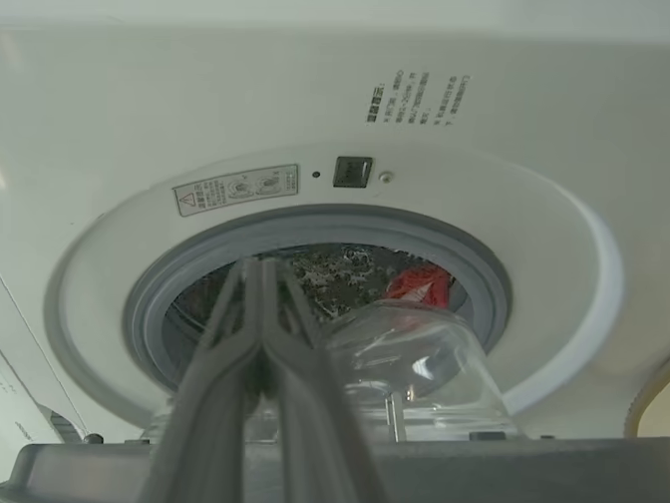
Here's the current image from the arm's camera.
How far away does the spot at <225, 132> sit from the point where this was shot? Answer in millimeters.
243 mm or so.

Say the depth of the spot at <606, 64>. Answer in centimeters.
It's roughly 24.7 cm from the lens.

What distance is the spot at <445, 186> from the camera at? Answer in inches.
Roughly 12.4 in.

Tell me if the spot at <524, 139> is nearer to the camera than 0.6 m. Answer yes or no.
yes

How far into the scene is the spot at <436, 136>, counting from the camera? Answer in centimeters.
About 26.3 cm from the camera.

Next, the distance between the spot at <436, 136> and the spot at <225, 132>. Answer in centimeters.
10.8 cm

